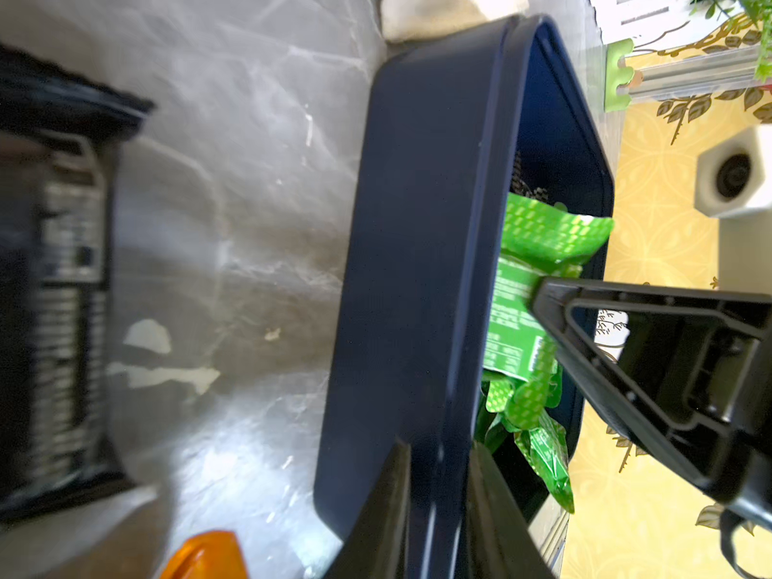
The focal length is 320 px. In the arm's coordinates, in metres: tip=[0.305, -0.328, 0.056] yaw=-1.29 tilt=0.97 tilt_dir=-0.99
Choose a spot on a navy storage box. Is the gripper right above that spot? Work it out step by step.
Navy storage box: at (419, 251)
Spot straight below the gripper: (432, 463)
Gap right in the picture ≈ 0.013 m (measured parallel to the ground, though from here the point appears left of the landing spot)
Gap up in the picture ≈ 0.057 m
Picture right, in the arm's axes = (cos(yaw), sin(yaw)) = (cos(-1.29), sin(-1.29)) = (0.277, -0.961)
Picture up, in the arm's axes = (-sin(yaw), cos(yaw)) = (0.961, 0.277)
Move = gap right × picture right + gap up × picture up = 0.013 × (0.277, -0.961) + 0.057 × (0.961, 0.277) = (0.058, 0.003) m
Target = tip + move = (0.305, -0.328) + (0.058, 0.003) = (0.363, -0.325) m
Length of the move = √(0.058² + 0.003²) = 0.058 m
Lined up (within 0.02 m)? 0.058 ≥ 0.02, so no
